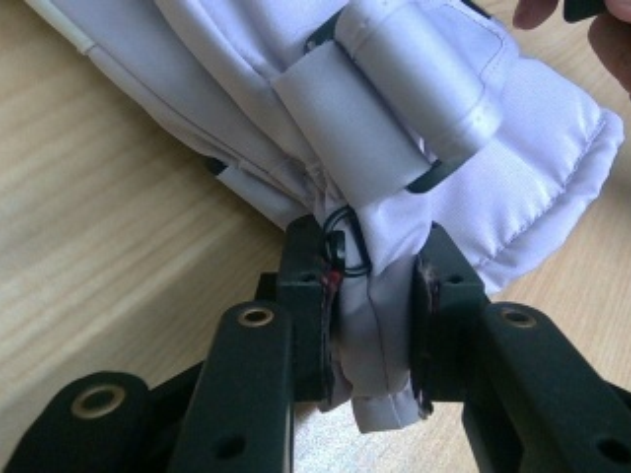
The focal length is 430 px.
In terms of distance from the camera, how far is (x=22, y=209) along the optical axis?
108 millimetres

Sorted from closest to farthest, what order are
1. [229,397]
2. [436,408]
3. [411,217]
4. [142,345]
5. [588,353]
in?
1. [229,397]
2. [411,217]
3. [142,345]
4. [436,408]
5. [588,353]

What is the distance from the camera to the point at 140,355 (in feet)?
0.346

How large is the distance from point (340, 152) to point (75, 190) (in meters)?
0.078

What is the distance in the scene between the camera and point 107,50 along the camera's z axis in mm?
100

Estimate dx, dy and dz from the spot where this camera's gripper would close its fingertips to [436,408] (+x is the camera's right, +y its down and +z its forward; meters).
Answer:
(0.026, 0.047, 0.019)

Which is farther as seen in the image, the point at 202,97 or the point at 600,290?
the point at 600,290

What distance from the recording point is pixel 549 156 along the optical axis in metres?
0.117

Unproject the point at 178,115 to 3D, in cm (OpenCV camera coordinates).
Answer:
(-3.2, -2.8, 10.0)

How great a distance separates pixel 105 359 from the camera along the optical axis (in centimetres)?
10.2

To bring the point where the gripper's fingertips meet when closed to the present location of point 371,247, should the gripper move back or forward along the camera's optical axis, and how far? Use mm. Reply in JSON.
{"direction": "back", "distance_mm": 28}

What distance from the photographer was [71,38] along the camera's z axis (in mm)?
101

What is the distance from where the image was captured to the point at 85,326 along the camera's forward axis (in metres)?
0.103

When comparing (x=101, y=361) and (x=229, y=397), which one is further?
(x=101, y=361)

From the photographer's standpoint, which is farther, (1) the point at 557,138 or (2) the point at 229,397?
(1) the point at 557,138

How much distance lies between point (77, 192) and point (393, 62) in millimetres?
91

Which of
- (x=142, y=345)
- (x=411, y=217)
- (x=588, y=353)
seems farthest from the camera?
(x=588, y=353)

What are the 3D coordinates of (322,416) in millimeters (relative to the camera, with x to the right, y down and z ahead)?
(2, 50, 117)

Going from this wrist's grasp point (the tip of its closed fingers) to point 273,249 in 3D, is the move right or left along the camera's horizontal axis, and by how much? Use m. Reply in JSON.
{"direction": "left", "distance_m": 0.025}

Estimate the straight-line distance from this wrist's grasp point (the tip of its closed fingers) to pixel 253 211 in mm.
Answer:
40

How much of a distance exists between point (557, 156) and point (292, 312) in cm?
8.7

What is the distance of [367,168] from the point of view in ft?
0.254

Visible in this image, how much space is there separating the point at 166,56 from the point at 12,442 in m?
0.091

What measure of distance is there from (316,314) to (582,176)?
3.28 inches

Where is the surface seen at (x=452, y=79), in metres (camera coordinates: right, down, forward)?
(0.022, -0.025, 0.068)

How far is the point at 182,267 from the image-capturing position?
118mm

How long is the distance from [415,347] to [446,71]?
0.051m
